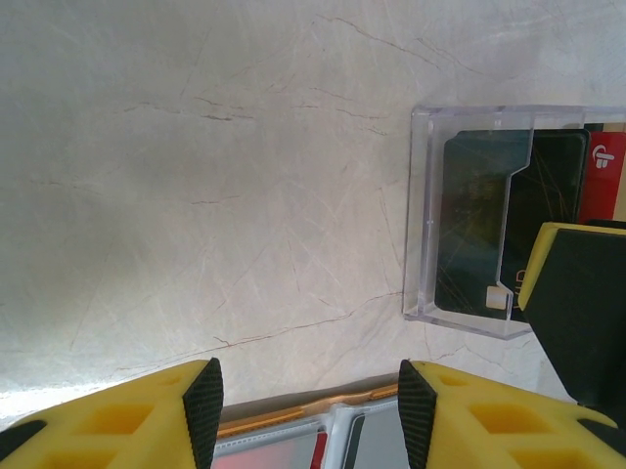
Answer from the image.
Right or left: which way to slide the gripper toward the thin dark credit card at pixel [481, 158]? I'm going with right.
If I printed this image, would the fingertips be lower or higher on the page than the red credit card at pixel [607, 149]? The fingertips are lower in the image.
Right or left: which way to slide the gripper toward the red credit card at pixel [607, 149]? I'm going with right.
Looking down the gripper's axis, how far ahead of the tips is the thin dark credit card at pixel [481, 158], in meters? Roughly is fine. Something like 0.10 meters.
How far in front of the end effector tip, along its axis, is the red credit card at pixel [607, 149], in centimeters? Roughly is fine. Around 10 centimeters to go.
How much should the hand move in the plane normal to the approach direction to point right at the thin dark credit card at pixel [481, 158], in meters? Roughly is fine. Move the gripper 0.08 meters right and 0.03 meters up.
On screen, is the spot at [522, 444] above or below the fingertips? In the frame, the spot at [522, 444] is below the fingertips.
